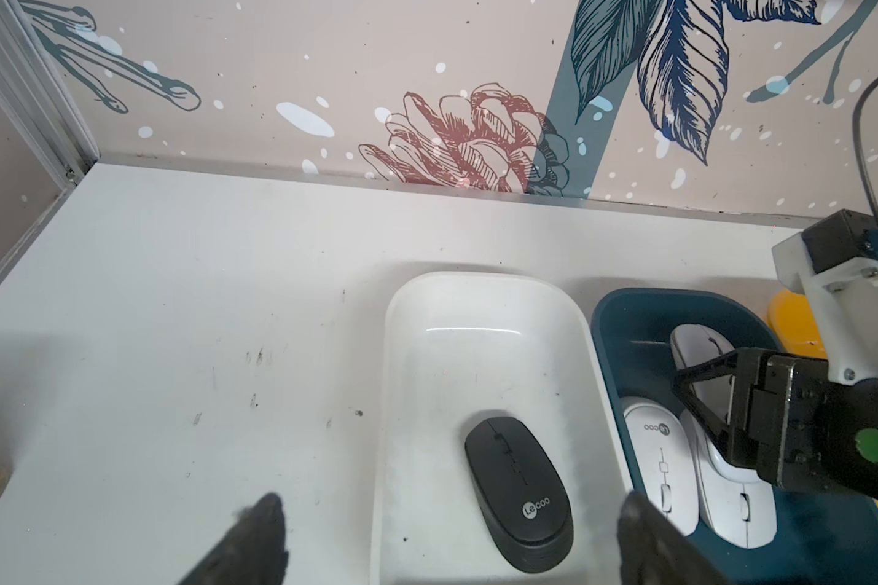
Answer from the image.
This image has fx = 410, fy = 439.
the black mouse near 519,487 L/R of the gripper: right
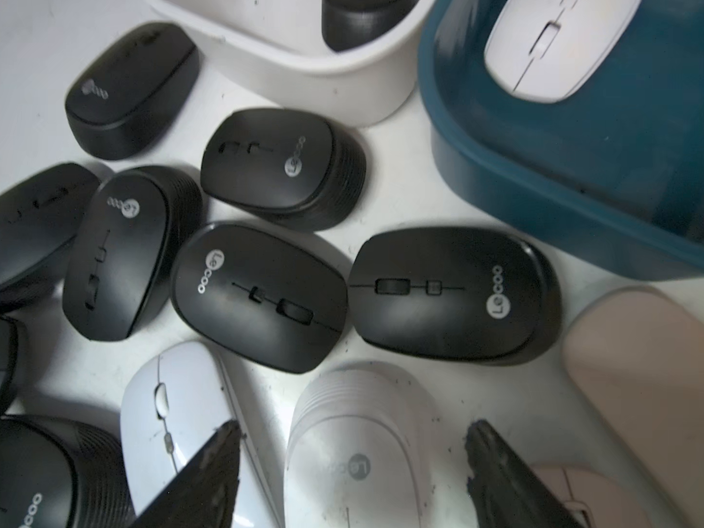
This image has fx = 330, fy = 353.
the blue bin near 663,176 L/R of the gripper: right
